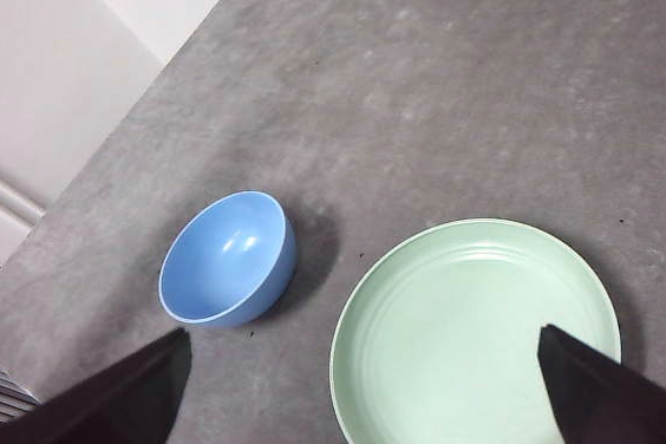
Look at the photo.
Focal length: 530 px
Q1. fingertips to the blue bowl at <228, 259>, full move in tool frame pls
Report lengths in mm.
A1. 137 mm to the left / 162 mm down / 379 mm forward

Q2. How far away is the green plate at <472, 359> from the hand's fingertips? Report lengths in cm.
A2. 26.8 cm

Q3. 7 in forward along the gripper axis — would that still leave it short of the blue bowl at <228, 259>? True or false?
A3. true

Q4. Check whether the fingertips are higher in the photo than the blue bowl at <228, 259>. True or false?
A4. false

